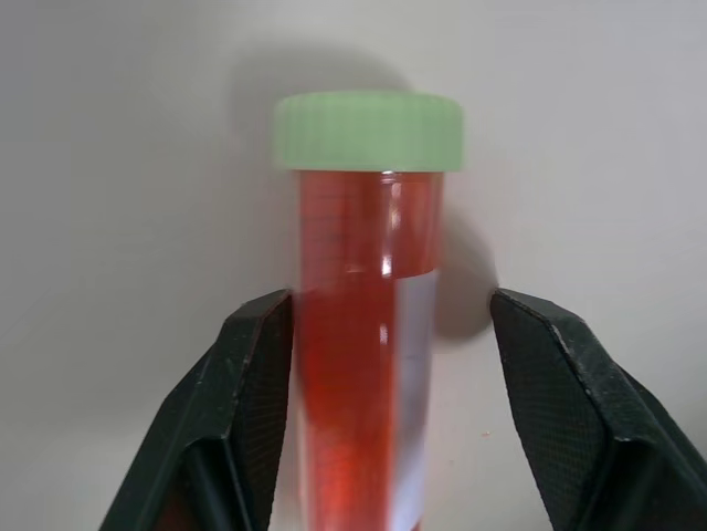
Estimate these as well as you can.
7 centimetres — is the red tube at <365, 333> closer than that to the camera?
No

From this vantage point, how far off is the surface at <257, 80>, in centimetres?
9.0

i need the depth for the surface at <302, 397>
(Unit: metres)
0.099

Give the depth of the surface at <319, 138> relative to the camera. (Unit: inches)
3.0

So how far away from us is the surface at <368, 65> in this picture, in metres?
0.089

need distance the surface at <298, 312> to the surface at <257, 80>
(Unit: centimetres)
4.9

